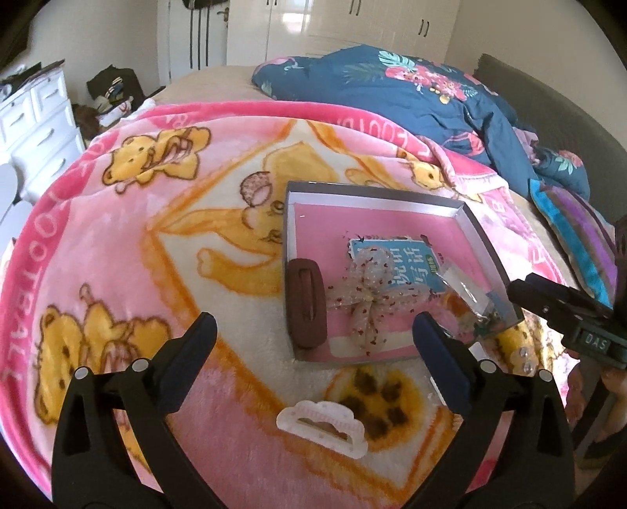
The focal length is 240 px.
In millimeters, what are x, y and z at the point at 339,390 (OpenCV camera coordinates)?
(23, 127, 190)

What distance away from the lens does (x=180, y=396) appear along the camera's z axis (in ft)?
0.215

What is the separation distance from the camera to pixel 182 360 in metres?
0.072

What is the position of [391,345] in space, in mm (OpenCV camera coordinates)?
(79, 96, 221)

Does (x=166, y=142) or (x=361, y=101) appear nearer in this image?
(x=166, y=142)

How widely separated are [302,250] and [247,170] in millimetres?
177

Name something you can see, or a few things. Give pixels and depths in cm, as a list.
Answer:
- brown hair clip (306,309): 21.0 cm
- grey tray (376,200): 34.1 cm
- pink blanket (118,243): 23.4 cm
- speckled bow (365,302): 22.5 cm

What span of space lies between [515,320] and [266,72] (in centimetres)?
93.1

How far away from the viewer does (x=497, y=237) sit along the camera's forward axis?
352 mm

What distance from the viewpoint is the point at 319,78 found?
51.5cm

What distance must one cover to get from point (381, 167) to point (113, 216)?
1.494ft

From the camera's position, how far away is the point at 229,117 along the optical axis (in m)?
0.432

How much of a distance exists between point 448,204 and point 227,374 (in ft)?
1.303

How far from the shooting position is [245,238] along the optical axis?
11.06 inches

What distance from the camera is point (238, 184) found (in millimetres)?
338

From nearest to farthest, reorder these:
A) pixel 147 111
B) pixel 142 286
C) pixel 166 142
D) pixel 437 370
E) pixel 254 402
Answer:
1. pixel 437 370
2. pixel 254 402
3. pixel 142 286
4. pixel 166 142
5. pixel 147 111

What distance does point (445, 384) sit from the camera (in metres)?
0.071

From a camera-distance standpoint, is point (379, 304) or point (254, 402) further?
point (379, 304)
